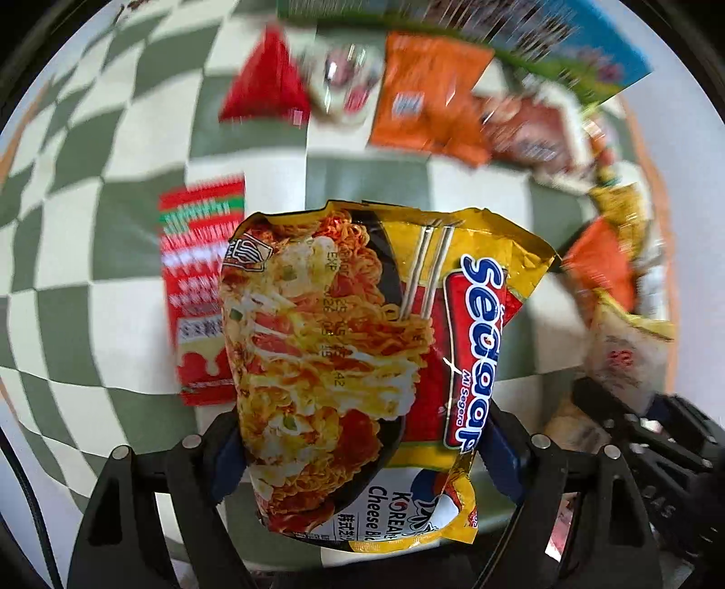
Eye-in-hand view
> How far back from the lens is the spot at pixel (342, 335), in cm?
7.7 cm
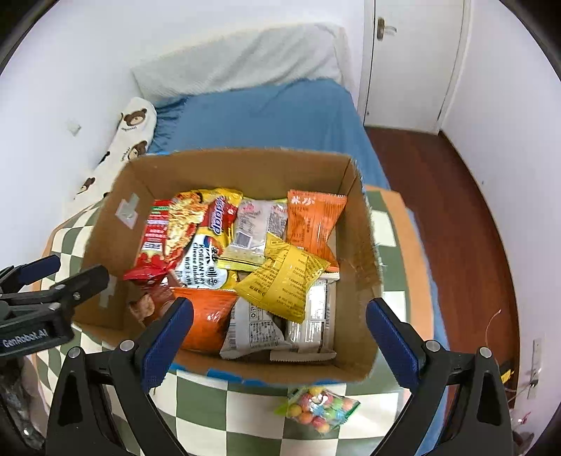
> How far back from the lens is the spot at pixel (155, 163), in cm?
25.2 cm
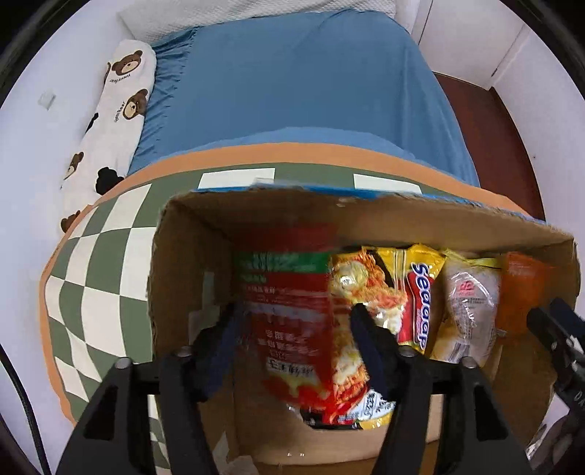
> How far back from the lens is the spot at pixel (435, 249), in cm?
14.3 cm
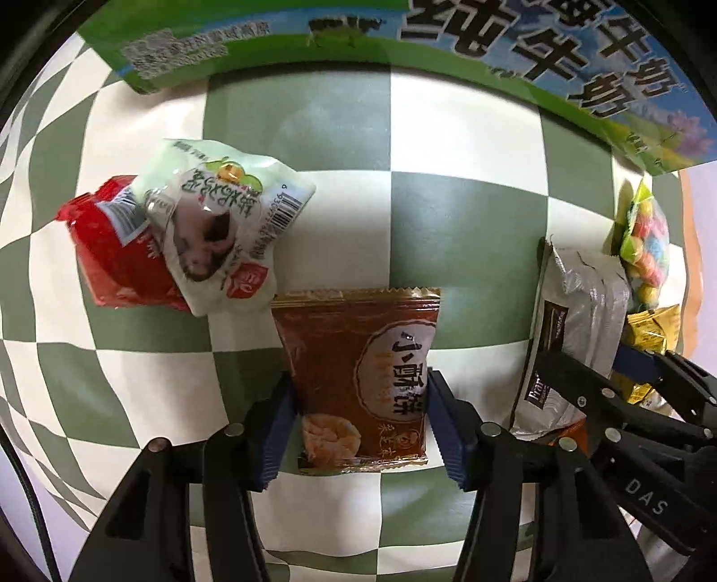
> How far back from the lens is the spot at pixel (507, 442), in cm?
6.6 cm
